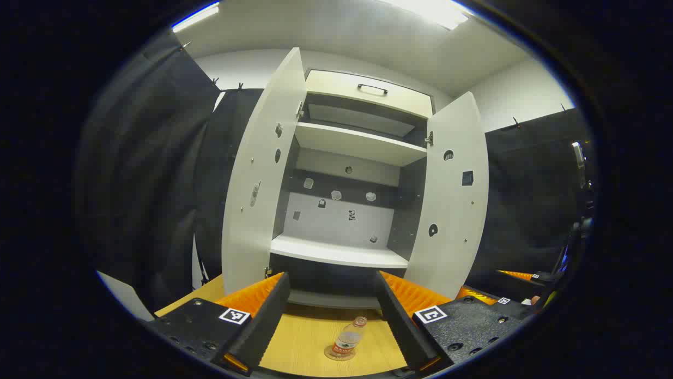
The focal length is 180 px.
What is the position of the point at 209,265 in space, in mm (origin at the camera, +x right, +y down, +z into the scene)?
(-797, 542, 781)

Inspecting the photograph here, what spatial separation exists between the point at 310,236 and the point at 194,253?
774 millimetres

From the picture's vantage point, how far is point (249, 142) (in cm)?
25.5

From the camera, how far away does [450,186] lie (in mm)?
397

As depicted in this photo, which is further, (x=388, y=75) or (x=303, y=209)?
(x=388, y=75)

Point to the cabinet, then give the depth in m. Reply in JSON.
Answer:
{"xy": [343, 253], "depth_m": 0.574}

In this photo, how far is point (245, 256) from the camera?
291 mm

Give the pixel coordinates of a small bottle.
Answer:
[349,337]

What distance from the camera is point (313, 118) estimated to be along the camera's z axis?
784mm

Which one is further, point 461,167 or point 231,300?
point 461,167

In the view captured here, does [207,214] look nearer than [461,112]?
No

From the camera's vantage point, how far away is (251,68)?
1.002 meters

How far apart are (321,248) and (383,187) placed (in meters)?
0.432

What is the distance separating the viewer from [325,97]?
0.563 metres

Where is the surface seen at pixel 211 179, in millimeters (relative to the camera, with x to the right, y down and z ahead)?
(-746, -69, 850)

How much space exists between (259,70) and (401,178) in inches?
56.47

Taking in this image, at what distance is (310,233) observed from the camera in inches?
29.99

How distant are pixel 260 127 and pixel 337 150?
0.487m

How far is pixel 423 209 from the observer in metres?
0.509

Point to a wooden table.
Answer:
(305, 340)
